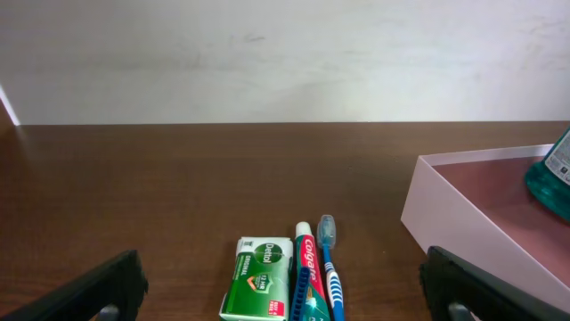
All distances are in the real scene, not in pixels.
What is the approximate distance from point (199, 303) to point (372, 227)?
0.688ft

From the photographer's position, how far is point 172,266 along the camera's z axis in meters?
0.299

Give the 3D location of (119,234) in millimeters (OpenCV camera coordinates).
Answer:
(-194, 86, 336)

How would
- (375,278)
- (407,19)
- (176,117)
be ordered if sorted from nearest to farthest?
(375,278) < (407,19) < (176,117)

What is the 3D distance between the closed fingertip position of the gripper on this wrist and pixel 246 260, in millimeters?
184

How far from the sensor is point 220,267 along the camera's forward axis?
0.976 ft

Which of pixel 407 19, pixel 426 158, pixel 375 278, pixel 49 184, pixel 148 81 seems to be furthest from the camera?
pixel 148 81

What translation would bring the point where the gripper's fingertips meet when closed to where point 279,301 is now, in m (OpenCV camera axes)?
(-0.005, 0.080, 0.138)

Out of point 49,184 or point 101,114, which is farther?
point 101,114

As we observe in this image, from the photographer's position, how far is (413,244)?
326 millimetres

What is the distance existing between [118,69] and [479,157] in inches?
23.90

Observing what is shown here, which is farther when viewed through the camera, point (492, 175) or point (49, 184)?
point (49, 184)

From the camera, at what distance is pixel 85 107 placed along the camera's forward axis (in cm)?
58.3

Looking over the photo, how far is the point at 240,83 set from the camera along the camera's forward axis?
0.572 m

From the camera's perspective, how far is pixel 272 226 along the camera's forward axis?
1.147 ft

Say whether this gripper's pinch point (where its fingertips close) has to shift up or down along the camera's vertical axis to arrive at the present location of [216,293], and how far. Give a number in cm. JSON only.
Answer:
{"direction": "down", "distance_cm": 9.1}

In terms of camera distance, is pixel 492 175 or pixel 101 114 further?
pixel 101 114

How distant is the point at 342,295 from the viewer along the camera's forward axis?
0.258 metres

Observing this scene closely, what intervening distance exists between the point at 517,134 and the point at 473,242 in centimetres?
47.6

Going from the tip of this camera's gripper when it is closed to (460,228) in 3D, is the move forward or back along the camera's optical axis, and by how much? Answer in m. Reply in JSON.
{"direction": "forward", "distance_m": 0.159}

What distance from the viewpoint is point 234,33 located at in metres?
0.525

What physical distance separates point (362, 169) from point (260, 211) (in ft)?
0.604

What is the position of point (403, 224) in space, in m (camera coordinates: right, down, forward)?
(0.143, 0.077, 0.353)

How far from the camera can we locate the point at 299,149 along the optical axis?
51.8 centimetres

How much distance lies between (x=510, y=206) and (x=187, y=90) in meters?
0.563

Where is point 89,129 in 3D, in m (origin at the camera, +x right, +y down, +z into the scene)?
(-0.397, -0.064, 0.579)

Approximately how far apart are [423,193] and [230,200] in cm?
23.9
